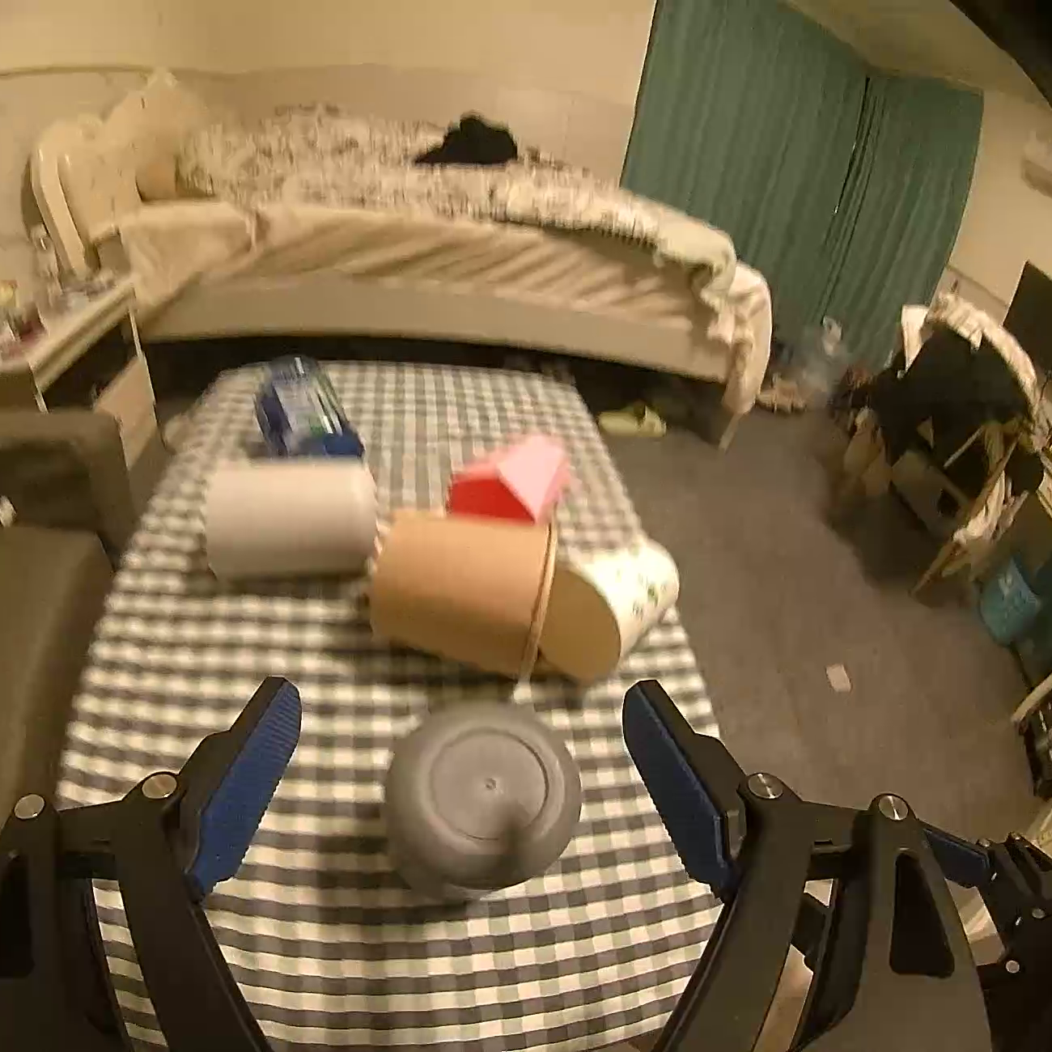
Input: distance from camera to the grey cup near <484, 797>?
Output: 14.5 centimeters
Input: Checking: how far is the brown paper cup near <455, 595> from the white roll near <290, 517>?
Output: 10.7 centimeters
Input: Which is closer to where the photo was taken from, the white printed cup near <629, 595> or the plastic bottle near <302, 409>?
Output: The white printed cup
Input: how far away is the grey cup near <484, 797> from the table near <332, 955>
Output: 13.0 centimeters
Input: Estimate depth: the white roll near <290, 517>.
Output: 27.3 centimeters
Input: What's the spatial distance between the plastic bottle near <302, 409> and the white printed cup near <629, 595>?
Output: 25.3 centimeters
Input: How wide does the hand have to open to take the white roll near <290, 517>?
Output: 7.2 centimeters
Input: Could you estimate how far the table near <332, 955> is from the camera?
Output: 17.0 centimeters
